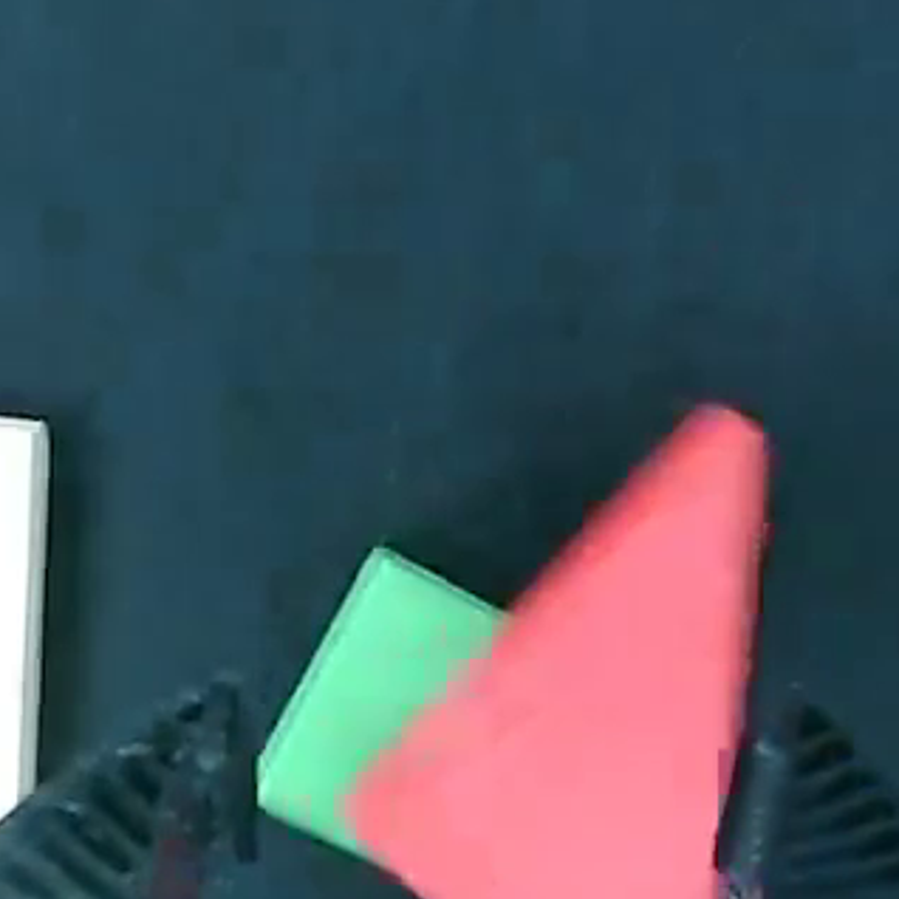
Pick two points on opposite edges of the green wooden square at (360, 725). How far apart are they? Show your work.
Physical size ≈ 3.7 cm
Edges: (304, 829), (440, 578)
Size in the image = √((440 - 304)² + (829 - 578)²) = 285 px
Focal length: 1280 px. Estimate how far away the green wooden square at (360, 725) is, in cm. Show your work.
Distance = focal length × physical size / size in the image = 1280 × 3.7 / 285 = 16.6 cm
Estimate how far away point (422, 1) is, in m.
0.16
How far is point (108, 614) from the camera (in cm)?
17.0
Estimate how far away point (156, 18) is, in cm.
15.9
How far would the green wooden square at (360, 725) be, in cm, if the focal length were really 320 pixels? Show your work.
Distance = focal length × physical size / size in the image = 320 × 3.7 / 285 = 4.2 cm
